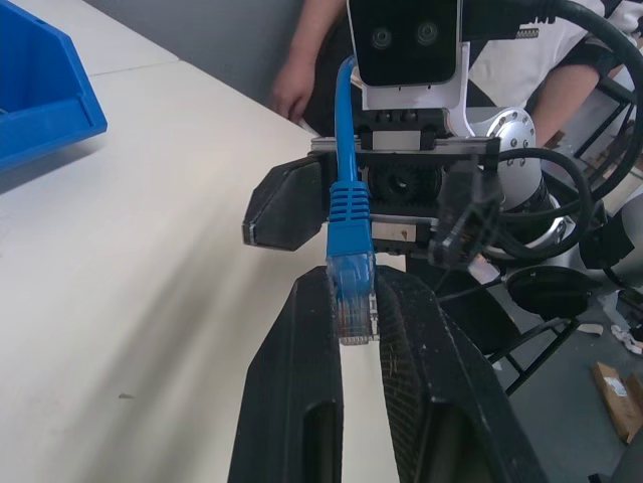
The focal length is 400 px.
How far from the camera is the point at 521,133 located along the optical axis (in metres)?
0.256

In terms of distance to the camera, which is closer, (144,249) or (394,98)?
(394,98)

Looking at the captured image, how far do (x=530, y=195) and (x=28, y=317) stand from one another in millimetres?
303

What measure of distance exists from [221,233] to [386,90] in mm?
190

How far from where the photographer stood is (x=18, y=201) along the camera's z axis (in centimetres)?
23.7

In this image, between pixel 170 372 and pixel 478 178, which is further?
pixel 170 372

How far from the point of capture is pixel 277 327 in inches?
2.85

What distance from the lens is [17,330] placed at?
0.598 feet

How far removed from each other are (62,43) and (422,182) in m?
0.279

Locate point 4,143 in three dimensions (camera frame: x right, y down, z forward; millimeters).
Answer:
(-176, -56, 217)

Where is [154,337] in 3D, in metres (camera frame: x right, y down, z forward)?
(-0.092, 0.052, 0.217)

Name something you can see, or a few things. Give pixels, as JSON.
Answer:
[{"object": "blue cable", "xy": [349, 262]}]

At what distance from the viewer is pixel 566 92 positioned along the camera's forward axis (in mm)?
812

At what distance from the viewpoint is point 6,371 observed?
16.8cm

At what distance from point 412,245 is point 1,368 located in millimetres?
183

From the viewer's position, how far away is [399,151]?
16.5 cm

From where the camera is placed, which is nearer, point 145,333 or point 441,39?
point 441,39

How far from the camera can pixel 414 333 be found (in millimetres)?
69
